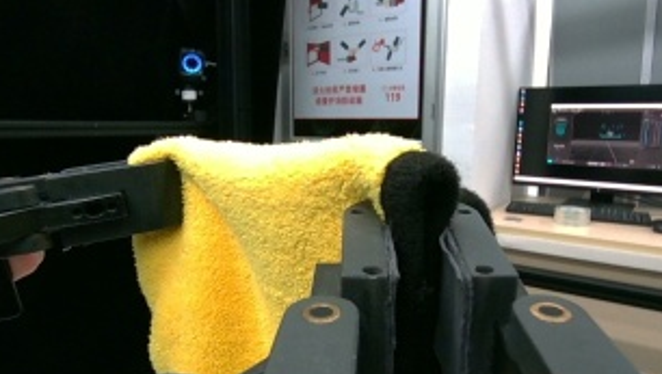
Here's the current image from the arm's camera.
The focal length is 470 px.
> From this vantage point, how far off is the wall poster located at 355,29 (meters)? Leave out the unit.
1.59
> What's the as-the-crow-flies distance from the surface at 598,126 to the surface at 334,109 (meters)? Leave out the unit.
0.91
> How much distance lies between the wall poster located at 355,29 and the surface at 399,318, point to point (meters)? Leave out the unit.
1.60
> Quick one: depth of the surface at 334,109 (meters)? Leave out the unit.
1.68
> Tell me the distance from the viewpoint to the surface at 83,271. Report lengths in meters. Leave out the unit.
1.49
> camera to the surface at 59,154 distance pls
Report lengths in meters. Leave out the unit.
1.30
> The surface at 139,65 vs the surface at 611,305: is the first one farther from the camera? True or false?
true
